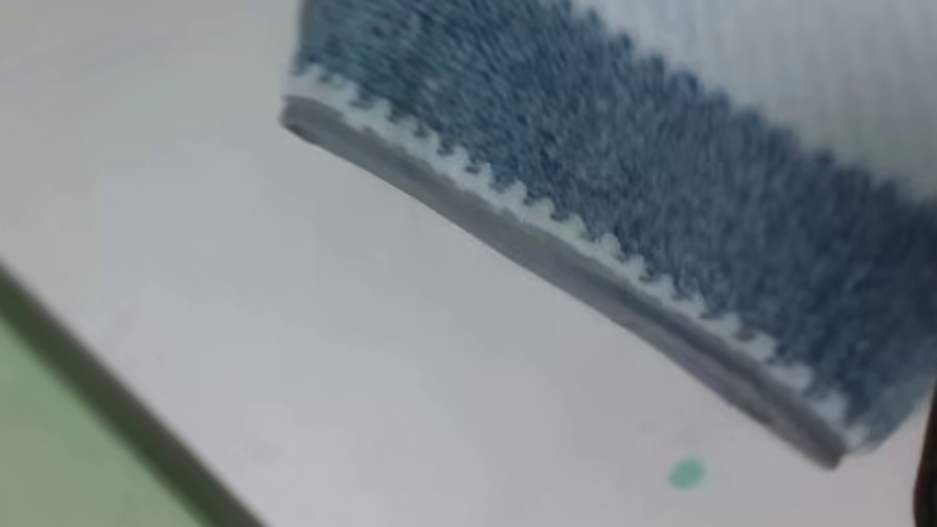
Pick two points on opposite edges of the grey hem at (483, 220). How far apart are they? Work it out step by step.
Physical size ~ 14.6 cm
Edge pixels: (288, 97), (845, 449)
Apparent size = sqrt((845 - 288)**2 + (449 - 97)**2) = 659 px
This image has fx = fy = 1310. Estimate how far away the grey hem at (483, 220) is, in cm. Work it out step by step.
Distance from the camera = focal length * physical size / apparent size = 1310 * 14.6 / 659 = 29.0 cm
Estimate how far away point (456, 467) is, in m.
0.336
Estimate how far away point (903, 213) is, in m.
0.280
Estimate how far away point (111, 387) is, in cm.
36.6
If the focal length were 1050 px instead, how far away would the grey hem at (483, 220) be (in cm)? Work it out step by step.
Distance from the camera = focal length * physical size / apparent size = 1050 * 14.6 / 659 = 23.3 cm
